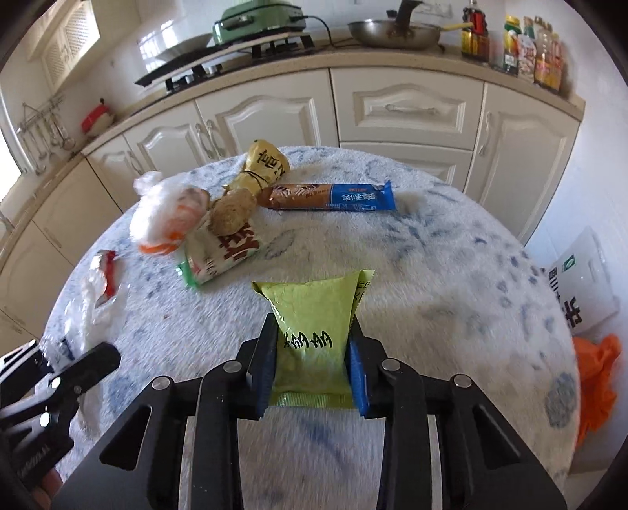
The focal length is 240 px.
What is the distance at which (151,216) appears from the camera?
0.11 meters

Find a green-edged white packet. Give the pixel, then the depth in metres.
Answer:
(222,255), 0.166 metres

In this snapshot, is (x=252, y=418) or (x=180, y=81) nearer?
(x=252, y=418)

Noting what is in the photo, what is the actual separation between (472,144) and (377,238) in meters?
0.61

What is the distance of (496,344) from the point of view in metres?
0.10

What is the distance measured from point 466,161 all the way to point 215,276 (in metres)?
0.71

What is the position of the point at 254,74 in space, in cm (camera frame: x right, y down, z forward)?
(-13.4, -46.1, 47.3)

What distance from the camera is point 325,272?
155 mm

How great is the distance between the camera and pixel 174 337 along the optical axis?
144 millimetres

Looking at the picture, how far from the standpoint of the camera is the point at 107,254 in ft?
0.68

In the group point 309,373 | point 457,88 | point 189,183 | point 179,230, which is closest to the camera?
point 309,373

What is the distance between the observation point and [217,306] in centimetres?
15.4

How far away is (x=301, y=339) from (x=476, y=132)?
2.287 feet

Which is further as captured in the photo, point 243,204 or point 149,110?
point 149,110

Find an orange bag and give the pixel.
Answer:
(597, 381)

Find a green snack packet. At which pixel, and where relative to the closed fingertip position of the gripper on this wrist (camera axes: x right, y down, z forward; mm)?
(314,314), offset (2, -13, -31)

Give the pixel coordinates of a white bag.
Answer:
(581, 286)

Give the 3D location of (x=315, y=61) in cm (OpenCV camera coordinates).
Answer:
(1.9, -45.9, 42.9)

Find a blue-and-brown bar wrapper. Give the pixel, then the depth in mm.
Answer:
(330, 197), 185 mm

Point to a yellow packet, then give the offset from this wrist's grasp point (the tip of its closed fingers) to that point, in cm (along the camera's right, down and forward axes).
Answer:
(267,163), offset (-4.0, -12.7, 9.1)

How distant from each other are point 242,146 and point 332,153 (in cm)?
52.5

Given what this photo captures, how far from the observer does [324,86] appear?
485 millimetres

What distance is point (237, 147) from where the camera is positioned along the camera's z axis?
0.67 meters
